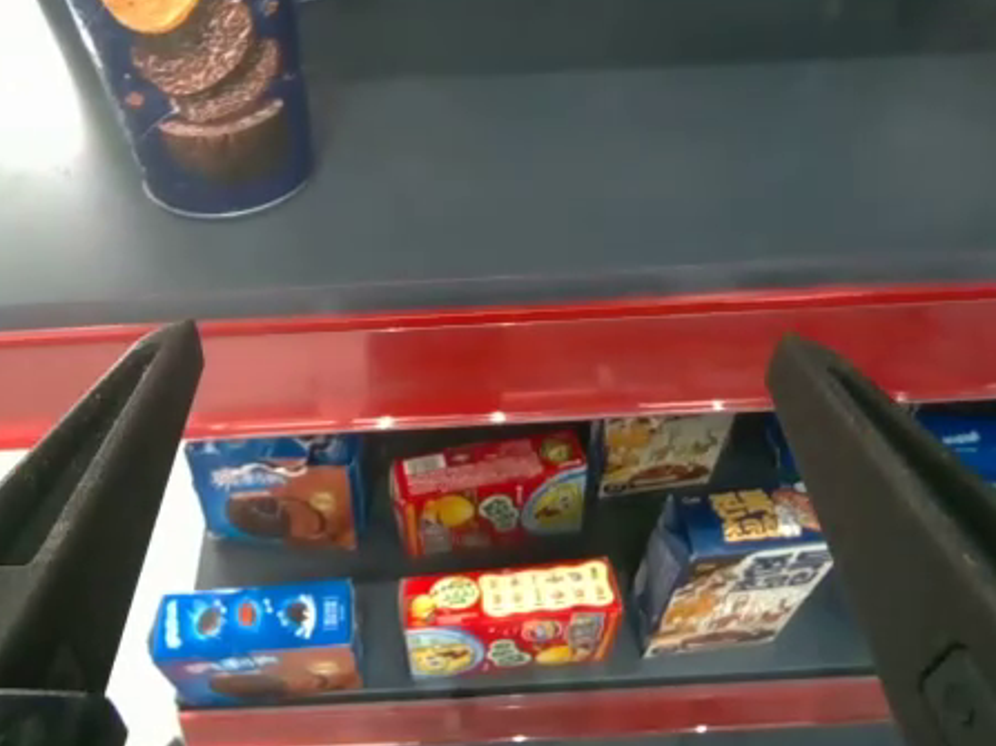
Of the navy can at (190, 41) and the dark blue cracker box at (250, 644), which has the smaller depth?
The navy can is closer to the camera.
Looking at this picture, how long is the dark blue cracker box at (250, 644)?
Roughly 5.2 in at its longest.
